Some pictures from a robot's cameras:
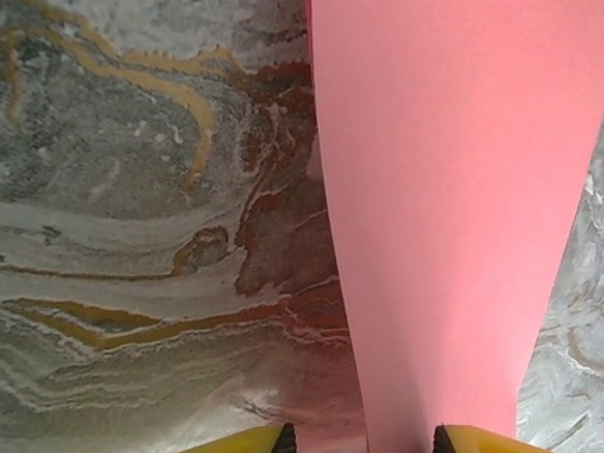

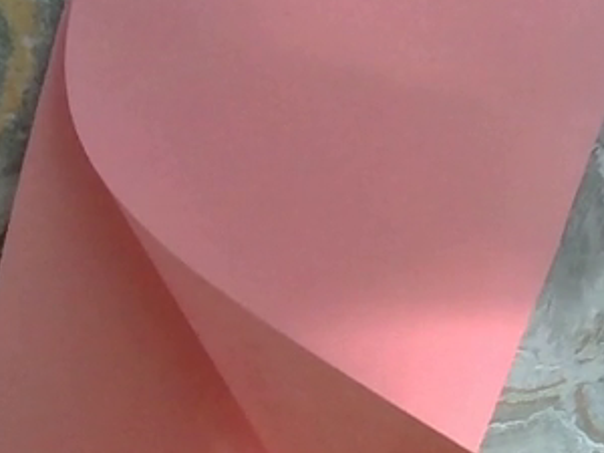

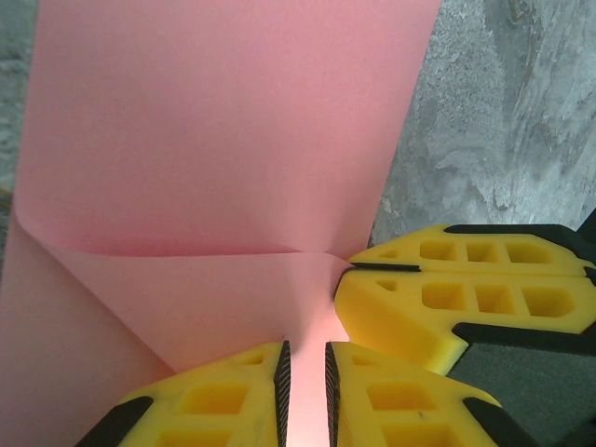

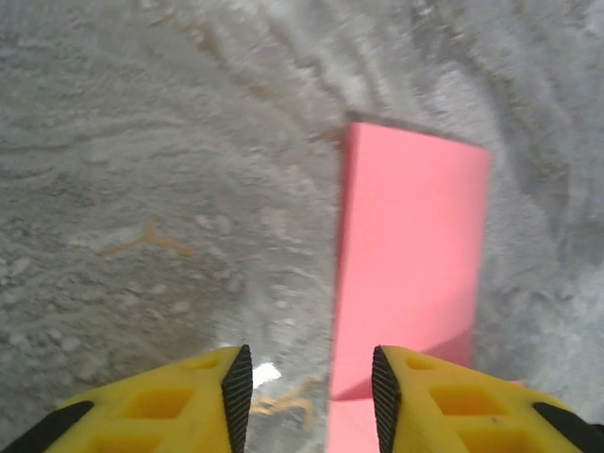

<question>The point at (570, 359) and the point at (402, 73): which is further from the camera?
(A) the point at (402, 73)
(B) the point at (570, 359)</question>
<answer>B</answer>
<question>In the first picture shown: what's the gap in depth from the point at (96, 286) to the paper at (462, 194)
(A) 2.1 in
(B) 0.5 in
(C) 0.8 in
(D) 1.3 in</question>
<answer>D</answer>
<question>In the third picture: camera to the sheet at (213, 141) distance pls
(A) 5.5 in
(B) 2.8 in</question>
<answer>B</answer>
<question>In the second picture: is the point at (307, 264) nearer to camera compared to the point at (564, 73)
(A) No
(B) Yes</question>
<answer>B</answer>
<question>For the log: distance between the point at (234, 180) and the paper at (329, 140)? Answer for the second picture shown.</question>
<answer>0.6 in</answer>
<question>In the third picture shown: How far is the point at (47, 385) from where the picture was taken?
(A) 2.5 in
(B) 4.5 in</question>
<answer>A</answer>
